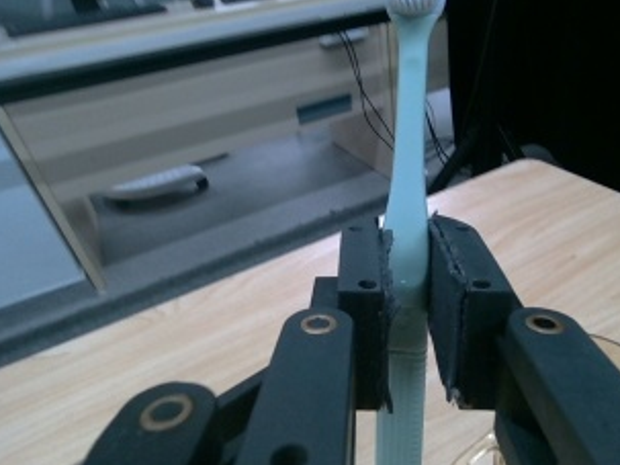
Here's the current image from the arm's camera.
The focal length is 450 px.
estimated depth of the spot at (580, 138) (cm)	129.8
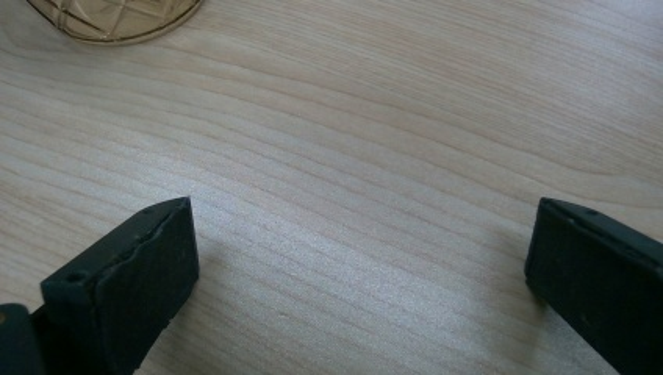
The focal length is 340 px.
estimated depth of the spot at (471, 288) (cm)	9.2
